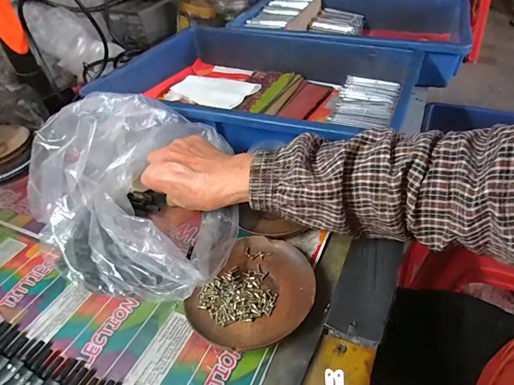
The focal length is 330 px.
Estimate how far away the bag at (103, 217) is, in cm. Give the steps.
Edge pixels: (29, 207), (238, 208)
Actual size ≈ 20.9 cm
Size in the image = √((238 - 29)² + (208 - 207)²) = 209 px
Distance = focal length · actual size / size in the image = 330 · 20.9 / 209 = 33.0 cm
